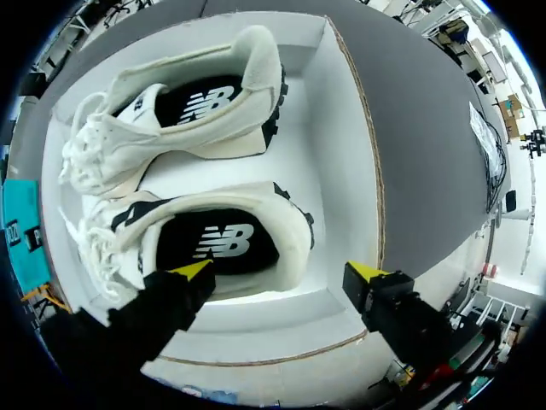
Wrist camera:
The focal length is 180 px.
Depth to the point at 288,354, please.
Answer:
It's roughly 0.106m from the lens.
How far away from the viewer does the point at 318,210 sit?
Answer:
That's 0.202m.
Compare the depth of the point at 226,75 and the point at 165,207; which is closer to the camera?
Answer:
The point at 165,207 is the nearer one.
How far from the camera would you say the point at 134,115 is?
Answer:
Close to 0.088m.
